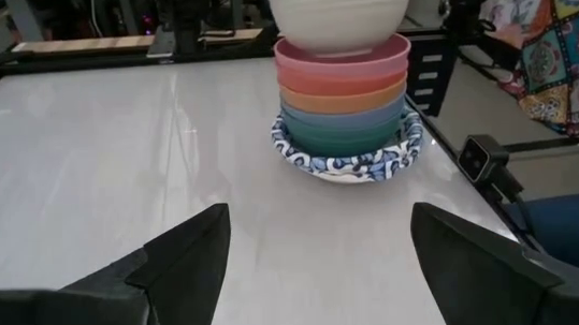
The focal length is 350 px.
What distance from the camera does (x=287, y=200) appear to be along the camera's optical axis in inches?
16.46

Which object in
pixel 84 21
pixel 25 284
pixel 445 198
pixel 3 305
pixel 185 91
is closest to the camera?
pixel 3 305

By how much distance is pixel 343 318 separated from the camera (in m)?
0.30

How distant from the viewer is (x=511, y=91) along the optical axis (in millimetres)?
2714

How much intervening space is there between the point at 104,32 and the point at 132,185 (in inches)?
87.69

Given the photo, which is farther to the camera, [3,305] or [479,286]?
[479,286]

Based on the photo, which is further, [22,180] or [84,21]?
[84,21]

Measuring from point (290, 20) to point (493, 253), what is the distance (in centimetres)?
30.9

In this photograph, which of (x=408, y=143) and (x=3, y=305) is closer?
(x=3, y=305)

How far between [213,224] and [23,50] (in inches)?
37.34

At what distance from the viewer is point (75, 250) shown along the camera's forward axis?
0.36m

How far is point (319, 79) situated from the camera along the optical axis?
0.36m

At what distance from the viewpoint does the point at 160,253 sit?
72 millimetres

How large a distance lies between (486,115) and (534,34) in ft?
2.64

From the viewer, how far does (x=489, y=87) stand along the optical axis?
278.0cm

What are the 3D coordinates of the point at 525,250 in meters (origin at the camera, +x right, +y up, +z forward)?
(0.050, -0.018, 0.072)

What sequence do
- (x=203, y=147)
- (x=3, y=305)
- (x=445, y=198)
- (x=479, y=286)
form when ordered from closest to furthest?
1. (x=3, y=305)
2. (x=479, y=286)
3. (x=445, y=198)
4. (x=203, y=147)

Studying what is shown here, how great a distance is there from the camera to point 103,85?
0.66 meters

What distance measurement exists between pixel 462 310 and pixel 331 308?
0.25 meters

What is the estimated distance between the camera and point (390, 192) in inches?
16.88

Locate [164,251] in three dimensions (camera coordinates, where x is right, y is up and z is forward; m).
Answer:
(-0.026, -0.019, 0.073)

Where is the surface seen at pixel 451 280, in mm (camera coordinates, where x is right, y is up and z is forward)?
(40, -29, 85)

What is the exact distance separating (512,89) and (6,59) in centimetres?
309.9
